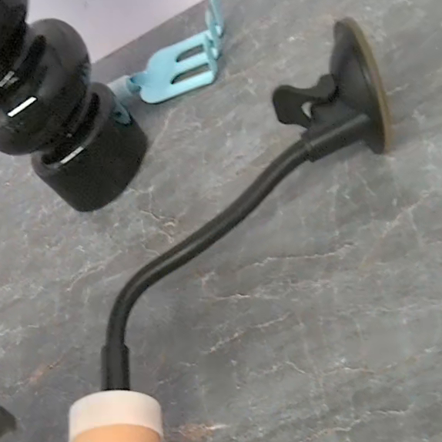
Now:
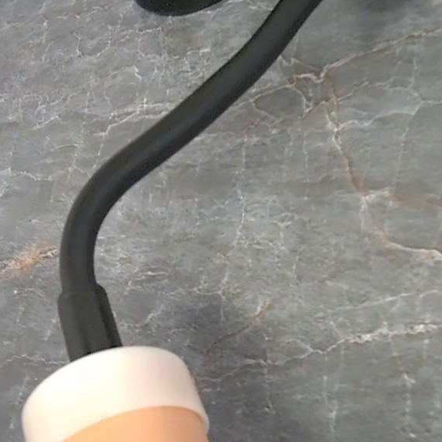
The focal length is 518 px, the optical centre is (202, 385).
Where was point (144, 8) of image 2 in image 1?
[79, 210]
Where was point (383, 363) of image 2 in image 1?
[223, 358]
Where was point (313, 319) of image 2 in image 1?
[188, 348]
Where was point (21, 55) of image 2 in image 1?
[15, 258]
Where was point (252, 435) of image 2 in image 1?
[168, 417]
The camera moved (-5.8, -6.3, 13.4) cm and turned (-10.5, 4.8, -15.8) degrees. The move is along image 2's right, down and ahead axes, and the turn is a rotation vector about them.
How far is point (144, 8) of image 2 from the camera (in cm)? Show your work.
Same point in image 1: (79, 210)
Lens distortion: small, but non-square pixels can throw off triangulation
Estimated depth ~ 28.1 cm
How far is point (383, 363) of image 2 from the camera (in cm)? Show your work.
Same point in image 1: (223, 358)
Lens distortion: small
Without the rotation = (223, 358) rotated by (10.5, -4.8, 15.8) degrees = (200, 263)
Parallax in x = 200 - 383 = -183 px
Pixels from centre = 200 - 202 = -2 px
Depth = (focal length * move right - pixels from centre * move ahead) / parallax = (518 * (-5.8) - (-2) * 13.4) / (-183) = (-3004.4 - (-26.8)) / (-183) = -2977.6 / (-183) = 16.3 cm
